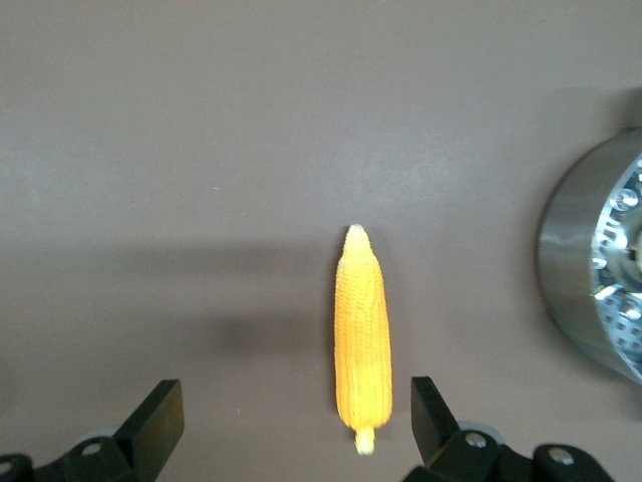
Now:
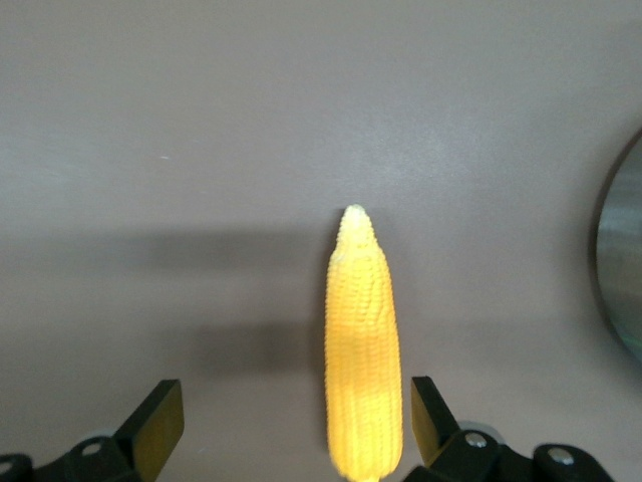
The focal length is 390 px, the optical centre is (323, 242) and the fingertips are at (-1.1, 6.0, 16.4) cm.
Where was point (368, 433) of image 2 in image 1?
[365, 392]
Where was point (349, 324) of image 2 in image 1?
[351, 311]
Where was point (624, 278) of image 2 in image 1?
[558, 280]
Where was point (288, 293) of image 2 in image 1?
[306, 289]
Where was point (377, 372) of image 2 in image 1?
[372, 346]
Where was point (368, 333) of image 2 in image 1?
[365, 318]
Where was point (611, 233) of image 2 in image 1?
[549, 244]
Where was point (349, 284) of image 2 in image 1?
[351, 282]
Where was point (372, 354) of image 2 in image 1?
[368, 333]
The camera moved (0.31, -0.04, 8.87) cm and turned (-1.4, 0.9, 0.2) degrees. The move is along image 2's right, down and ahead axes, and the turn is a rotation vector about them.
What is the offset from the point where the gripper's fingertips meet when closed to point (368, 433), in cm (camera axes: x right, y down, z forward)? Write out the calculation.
Match in image 1: (365, 392)
Lens distortion: small
With the camera's turn undone = (365, 392) rotated by (1.4, -0.9, -0.2) degrees = (359, 381)
Parallax in y = 381 − 433 = -52 px
Pixels from centre = 381 − 242 = 139 px
Depth = (focal length × move down − pixels from centre × move ahead) ÷ parallax = (390 × (-0.04) − 139 × 8.87) ÷ (-52) = (-15.6 − 1232.93) ÷ (-52) = -1248.53 ÷ (-52) = 24.0 cm
Right of the camera = (x − centre x) × depth ÷ focal length = (368 − 323) × 24.0 ÷ 390 = 2.8 cm
Down from the camera = (y − centre y) × depth ÷ focal length = (433 − 242) × 24.0 ÷ 390 = 11.8 cm
From the fingertips = (right, down, depth) − fingertips = (2.8, 11.8, 24.0) − (-1.1, 6.0, 16.4) = (3.9, 5.8, 7.6) cm
Is that point where the fingertips would close? no
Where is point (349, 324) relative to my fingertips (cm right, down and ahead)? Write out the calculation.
Match in image 1: (351, 311)
Lens distortion: small
With the camera's turn undone = (351, 311) rotated by (1.4, -0.9, -0.2) degrees = (345, 301)
Parallax in y = 301 − 324 = -23 px
Pixels from centre = 301 − 242 = 59 px
Depth = (focal length × move down − pixels from centre × move ahead) ÷ parallax = (390 × (-0.04) − 59 × 8.87) ÷ (-23) = (-15.6 − 523.33) ÷ (-23) = -538.93 ÷ (-23) = 23.4 cm
Right of the camera = (x − centre x) × depth ÷ focal length = (349 − 323) × 23.4 ÷ 390 = 1.6 cm
Down from the camera = (y − centre y) × depth ÷ focal length = (324 − 242) × 23.4 ÷ 390 = 4.9 cm
From the fingertips = (right, down, depth) − fingertips = (1.6, 4.9, 23.4) − (-1.1, 6.0, 16.4) = (2.7, -1.1, 7.0) cm
Is that point where the fingertips would close? no
